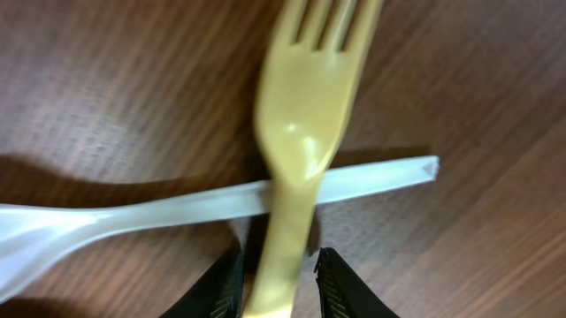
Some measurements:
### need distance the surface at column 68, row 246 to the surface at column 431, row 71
Roughly 4.2 inches in a straight line.

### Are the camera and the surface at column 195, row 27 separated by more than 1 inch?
yes

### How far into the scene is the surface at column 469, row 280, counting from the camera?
I'd say 5.0 inches.

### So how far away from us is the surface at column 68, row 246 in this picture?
2.8 inches or so.

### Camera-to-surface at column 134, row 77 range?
It's about 2.7 inches away.

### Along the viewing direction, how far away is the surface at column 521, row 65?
The depth is 3.3 inches.

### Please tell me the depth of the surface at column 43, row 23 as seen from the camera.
I'd estimate 2.4 inches.

